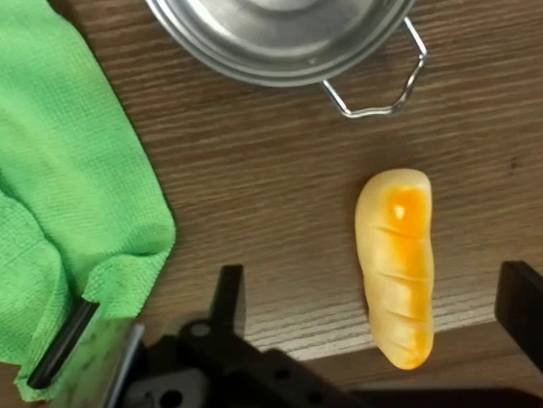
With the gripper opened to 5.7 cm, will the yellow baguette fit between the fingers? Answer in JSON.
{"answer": true}
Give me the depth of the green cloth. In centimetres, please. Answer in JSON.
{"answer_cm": 20.9}
